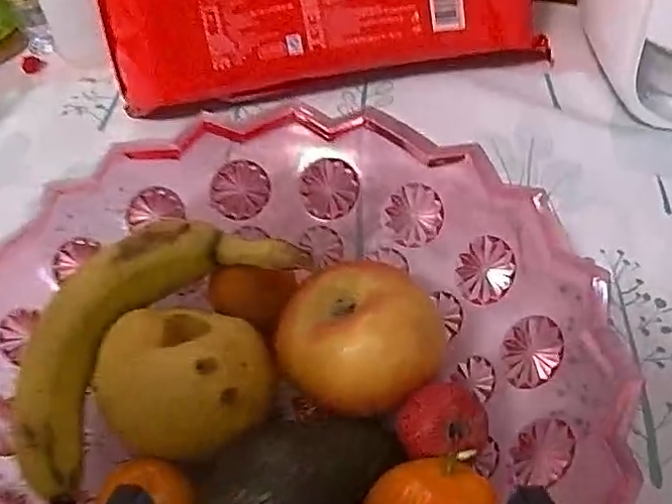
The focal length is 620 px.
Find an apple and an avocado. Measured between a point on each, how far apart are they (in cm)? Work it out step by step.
Apple: pixel (358, 334), depth: about 22.0 cm
Avocado: pixel (293, 496), depth: about 20.1 cm
Gap in the image plane: about 5.9 cm
Depth gap = 22.0 - 20.1 = 1.9 cm
Distance = sqrt(gap in the image plane^2 + depth gap^2) = sqrt(5.9^2 + 1.9^2) = 6.2 cm
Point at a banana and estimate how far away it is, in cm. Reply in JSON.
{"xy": [86, 324], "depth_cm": 23.8}
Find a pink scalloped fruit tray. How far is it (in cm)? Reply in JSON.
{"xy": [378, 162], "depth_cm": 27.6}
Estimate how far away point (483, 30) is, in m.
0.362
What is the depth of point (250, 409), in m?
0.224
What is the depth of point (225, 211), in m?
0.292
